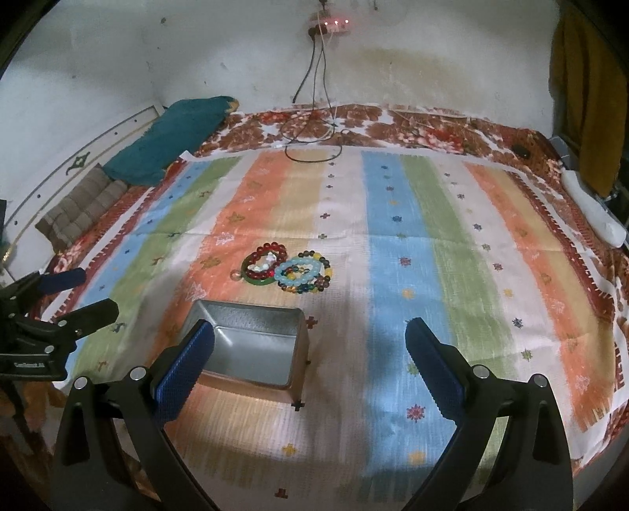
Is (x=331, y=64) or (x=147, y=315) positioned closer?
(x=147, y=315)

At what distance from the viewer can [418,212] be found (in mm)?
463

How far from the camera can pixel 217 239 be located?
0.448 meters

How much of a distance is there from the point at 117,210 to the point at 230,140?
508mm

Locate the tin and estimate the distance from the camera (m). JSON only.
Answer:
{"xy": [251, 349], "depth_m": 0.290}

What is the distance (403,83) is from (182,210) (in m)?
0.975

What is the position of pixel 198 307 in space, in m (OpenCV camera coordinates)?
(-0.147, 0.064, 0.280)

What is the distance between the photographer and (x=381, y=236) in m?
0.421

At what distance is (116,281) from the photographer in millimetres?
387

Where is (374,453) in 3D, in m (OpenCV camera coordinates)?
(0.064, 0.207, 0.187)

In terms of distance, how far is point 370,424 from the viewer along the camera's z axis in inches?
8.38

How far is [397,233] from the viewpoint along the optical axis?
42.3cm

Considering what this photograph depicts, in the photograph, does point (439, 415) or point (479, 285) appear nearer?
point (439, 415)

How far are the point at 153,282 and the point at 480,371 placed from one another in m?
0.479

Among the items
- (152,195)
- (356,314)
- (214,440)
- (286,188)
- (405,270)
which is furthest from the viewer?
(152,195)

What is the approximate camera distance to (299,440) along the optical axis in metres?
0.205

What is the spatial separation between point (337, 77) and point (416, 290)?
94.7cm

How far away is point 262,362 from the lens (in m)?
0.279
